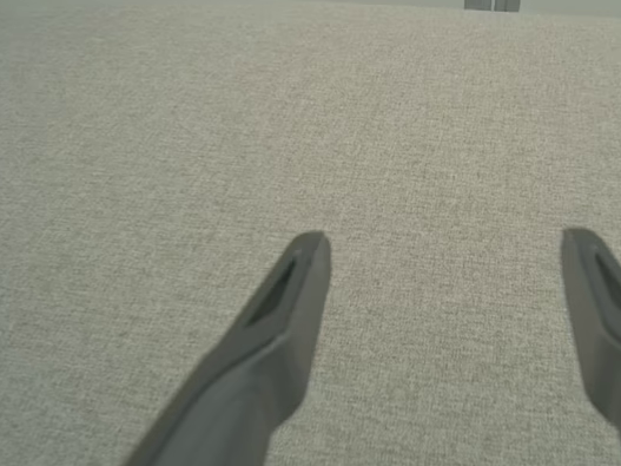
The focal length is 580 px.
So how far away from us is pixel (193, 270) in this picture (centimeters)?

around 26.7 cm

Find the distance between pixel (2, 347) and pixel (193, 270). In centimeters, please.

around 7.8 cm

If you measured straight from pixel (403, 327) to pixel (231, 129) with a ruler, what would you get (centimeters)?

around 16.3 cm

